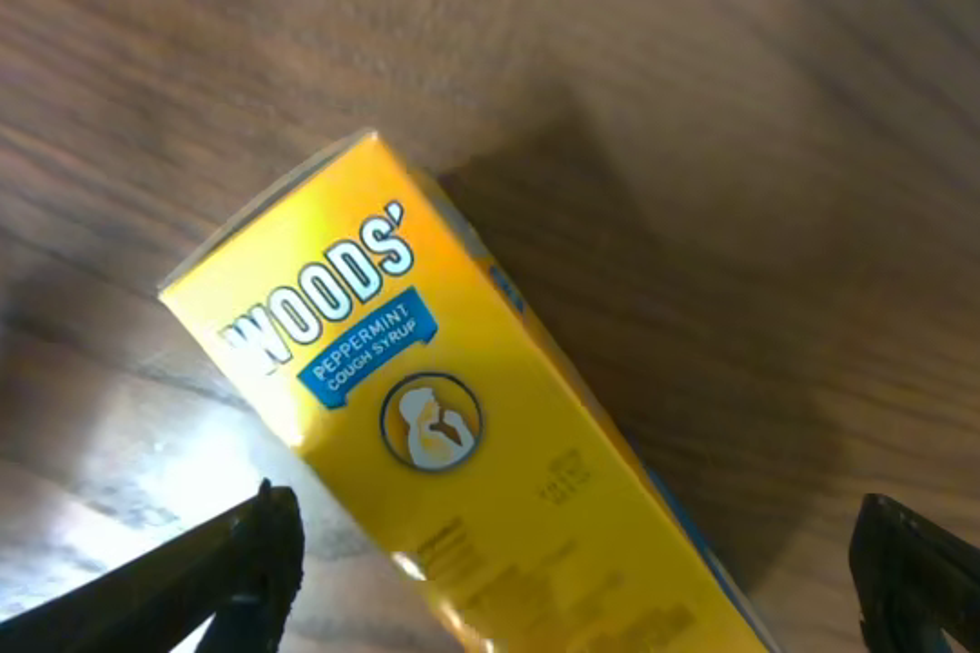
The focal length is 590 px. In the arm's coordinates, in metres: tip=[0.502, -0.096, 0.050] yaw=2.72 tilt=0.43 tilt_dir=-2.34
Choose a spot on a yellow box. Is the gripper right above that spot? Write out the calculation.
Yellow box: pixel (454, 436)
Going straight down, the gripper lands at: (573, 539)
Gap right in the image ~ -0.019 m
Gap up in the image ~ 0.017 m
Image right, in the arm's axes = (cos(yaw), sin(yaw)) = (cos(2.72), sin(2.72)) = (-0.912, 0.409)
Image up, in the arm's axes = (-sin(yaw), cos(yaw)) = (-0.409, -0.912)
Move = gap right * image right + gap up * image up = -0.019 * (-0.912, 0.409) + 0.017 * (-0.409, -0.912) = (0.010, -0.023) m
Goal = tip + move = (0.502, -0.096) + (0.010, -0.023) = (0.512, -0.119) m
Length of the move = sqrt(0.010**2 + (-0.023)**2) = 0.025 m
Lined up (within 0.02 m)? 0.025 >= 0.02, so no
